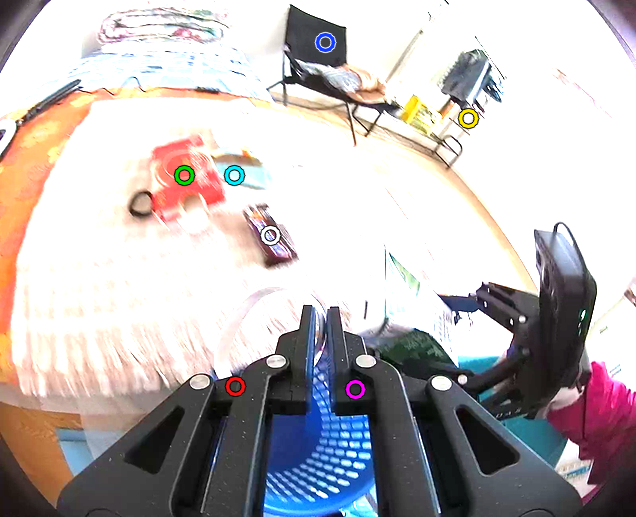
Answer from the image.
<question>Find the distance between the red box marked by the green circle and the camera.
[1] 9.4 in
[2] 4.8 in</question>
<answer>[1]</answer>
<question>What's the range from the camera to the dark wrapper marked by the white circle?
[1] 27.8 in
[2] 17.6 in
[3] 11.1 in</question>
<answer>[3]</answer>
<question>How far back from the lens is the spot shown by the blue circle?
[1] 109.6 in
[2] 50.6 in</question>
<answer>[2]</answer>
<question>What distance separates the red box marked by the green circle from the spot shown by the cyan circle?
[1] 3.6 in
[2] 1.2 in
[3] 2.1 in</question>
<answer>[1]</answer>
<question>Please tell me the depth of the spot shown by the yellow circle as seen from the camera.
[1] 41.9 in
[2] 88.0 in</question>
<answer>[2]</answer>
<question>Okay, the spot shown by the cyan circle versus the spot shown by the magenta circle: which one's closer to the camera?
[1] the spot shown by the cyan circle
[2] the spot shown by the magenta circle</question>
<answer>[2]</answer>
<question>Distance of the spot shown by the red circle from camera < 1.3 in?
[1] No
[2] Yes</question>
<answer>[1]</answer>
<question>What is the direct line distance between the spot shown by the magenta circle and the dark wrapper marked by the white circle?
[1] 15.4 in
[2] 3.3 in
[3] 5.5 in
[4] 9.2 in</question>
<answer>[4]</answer>
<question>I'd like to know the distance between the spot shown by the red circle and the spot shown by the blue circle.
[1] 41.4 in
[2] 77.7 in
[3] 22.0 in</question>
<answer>[2]</answer>
